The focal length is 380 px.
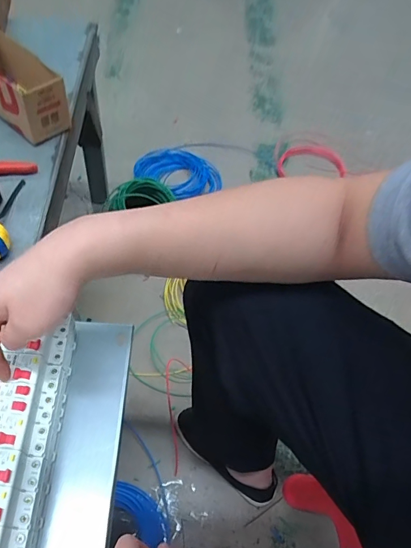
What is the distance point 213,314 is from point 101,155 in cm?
96.8

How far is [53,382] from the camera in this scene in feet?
1.30

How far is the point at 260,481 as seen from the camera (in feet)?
2.35

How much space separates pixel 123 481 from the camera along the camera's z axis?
2.471 ft

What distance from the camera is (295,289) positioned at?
0.44m

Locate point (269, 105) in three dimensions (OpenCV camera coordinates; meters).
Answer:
(0.241, -0.664, 2.050)

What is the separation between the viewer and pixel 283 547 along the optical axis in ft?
2.35

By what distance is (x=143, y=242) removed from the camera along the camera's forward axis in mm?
347

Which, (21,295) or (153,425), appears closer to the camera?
(21,295)

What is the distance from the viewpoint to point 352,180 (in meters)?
0.41

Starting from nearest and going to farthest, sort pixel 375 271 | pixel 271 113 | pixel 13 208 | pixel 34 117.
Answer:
pixel 375 271, pixel 13 208, pixel 34 117, pixel 271 113

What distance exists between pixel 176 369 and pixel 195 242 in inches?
25.90

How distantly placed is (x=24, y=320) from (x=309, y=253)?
26.6 centimetres

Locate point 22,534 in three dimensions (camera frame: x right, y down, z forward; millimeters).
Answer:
(-174, 243, 288)

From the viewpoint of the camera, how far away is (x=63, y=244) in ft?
1.06

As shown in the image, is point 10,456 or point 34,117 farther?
point 34,117

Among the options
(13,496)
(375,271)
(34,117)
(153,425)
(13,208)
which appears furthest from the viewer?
(153,425)

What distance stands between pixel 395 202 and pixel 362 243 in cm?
4.1

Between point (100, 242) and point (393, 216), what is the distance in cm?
23.9

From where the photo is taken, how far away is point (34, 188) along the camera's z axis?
0.69m

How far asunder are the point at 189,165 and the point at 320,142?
550mm

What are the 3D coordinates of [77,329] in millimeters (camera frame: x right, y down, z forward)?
(-174, 78, 491)

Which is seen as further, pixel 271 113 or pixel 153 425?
pixel 271 113
